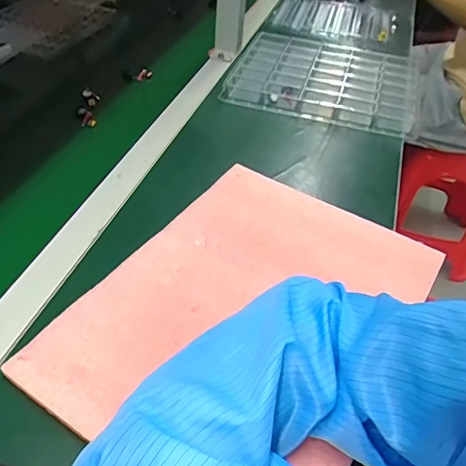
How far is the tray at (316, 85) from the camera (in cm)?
76.5
